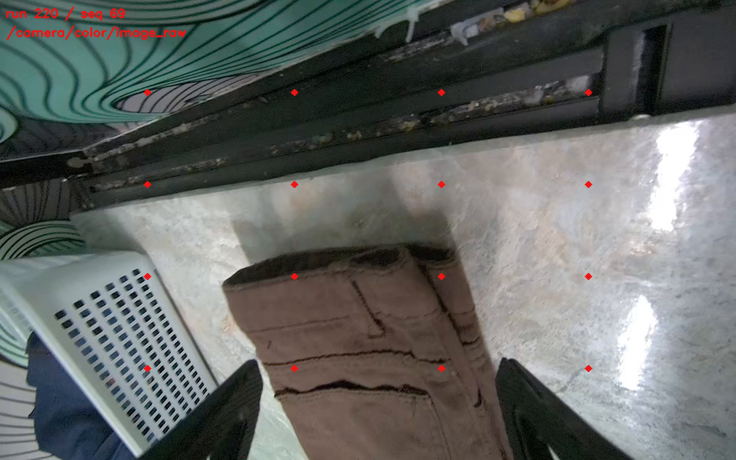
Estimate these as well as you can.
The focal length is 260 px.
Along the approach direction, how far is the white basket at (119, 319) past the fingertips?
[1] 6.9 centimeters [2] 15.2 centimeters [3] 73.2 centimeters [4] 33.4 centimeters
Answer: 2
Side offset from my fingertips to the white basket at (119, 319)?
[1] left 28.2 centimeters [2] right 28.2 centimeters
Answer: 1
